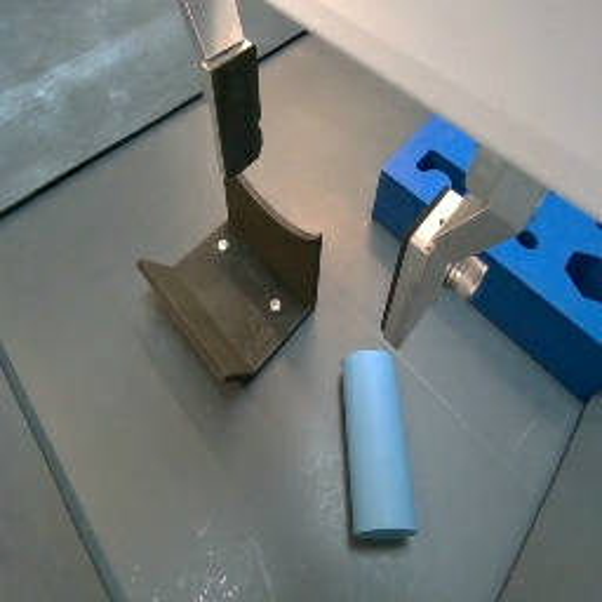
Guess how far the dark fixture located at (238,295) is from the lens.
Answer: Estimated at 13.4 inches.
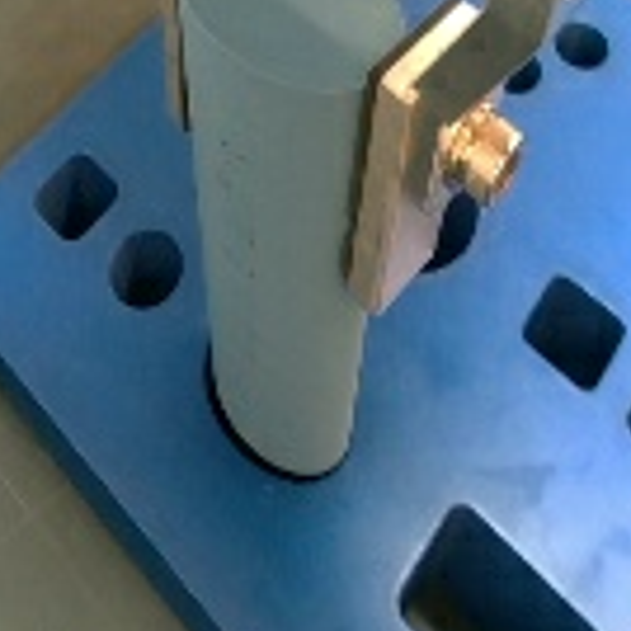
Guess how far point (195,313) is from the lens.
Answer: Estimated at 8.4 inches.
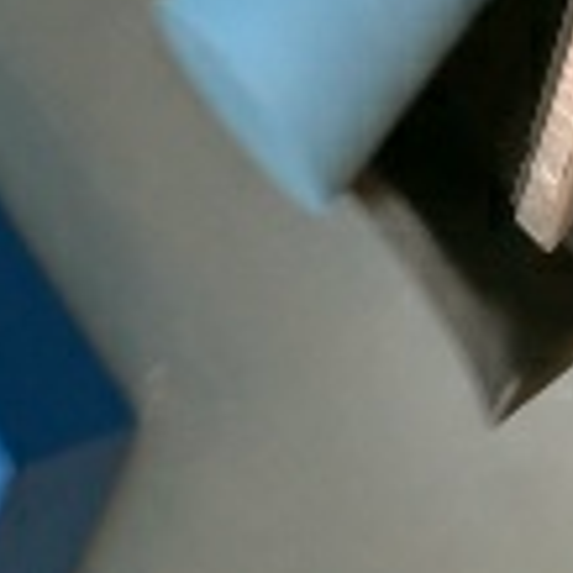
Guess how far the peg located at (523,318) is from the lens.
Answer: Estimated at 5.3 inches.
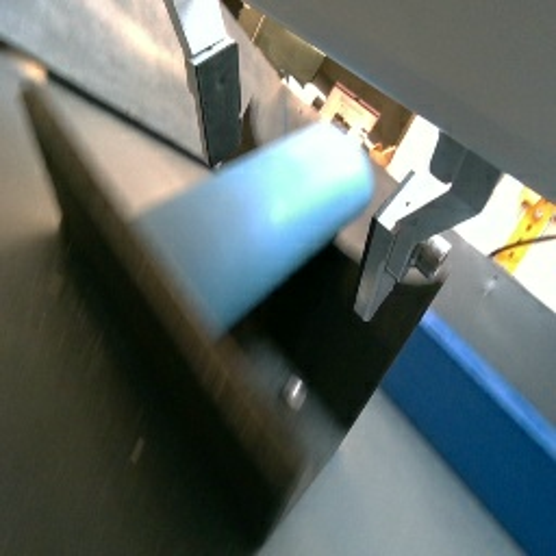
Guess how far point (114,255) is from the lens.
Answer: Estimated at 3.5 inches.
